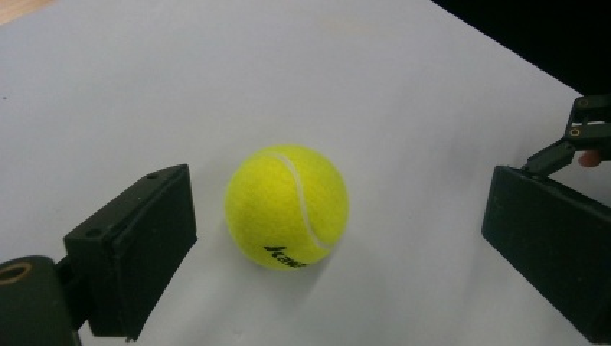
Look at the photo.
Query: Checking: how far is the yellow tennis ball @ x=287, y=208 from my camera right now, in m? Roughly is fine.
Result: Depth: 0.14m.
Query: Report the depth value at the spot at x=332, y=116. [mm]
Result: Somewhere near 253mm.
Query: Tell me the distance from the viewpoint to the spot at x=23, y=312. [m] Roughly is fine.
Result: Estimated at 0.05m.
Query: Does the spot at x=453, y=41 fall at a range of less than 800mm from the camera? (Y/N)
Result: Y
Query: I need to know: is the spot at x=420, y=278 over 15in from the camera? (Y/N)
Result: N
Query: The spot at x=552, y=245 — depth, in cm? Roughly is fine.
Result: I'd say 7cm.
